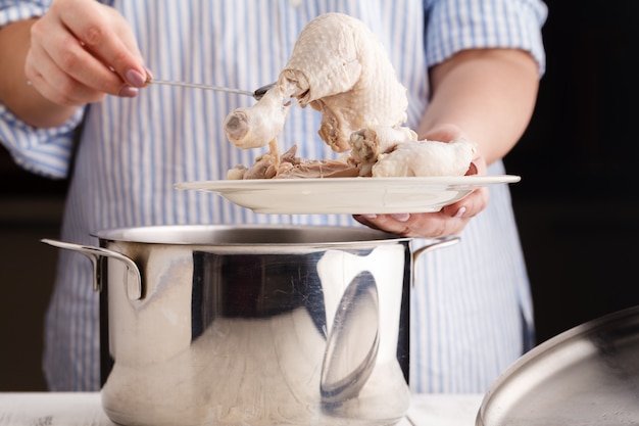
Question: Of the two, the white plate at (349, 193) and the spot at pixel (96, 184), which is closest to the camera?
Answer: The white plate at (349, 193) is closer.

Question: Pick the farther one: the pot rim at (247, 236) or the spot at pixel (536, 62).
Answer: The spot at pixel (536, 62) lies farther out.

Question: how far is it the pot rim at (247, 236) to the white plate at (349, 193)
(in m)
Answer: Just about 0.20 m.

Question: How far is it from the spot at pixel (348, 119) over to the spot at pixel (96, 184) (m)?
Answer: About 0.42 m.

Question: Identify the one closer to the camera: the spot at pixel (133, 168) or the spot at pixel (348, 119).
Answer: The spot at pixel (348, 119) is nearer.

